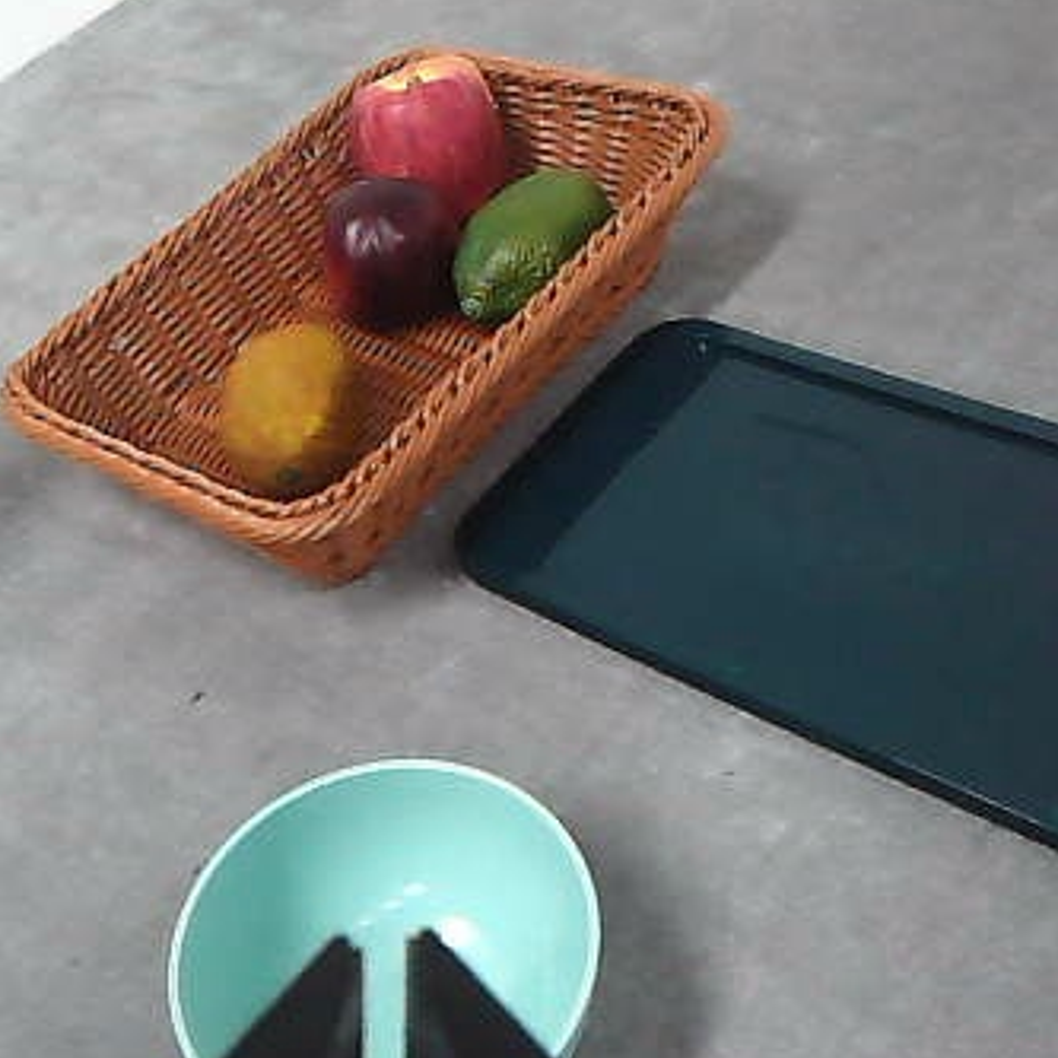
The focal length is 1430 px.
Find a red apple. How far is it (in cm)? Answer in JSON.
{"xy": [420, 125], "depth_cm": 62.4}
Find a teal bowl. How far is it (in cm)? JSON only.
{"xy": [392, 849], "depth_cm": 43.5}
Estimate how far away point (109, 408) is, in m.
0.62
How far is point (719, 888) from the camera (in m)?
0.44
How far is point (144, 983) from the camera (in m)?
0.46
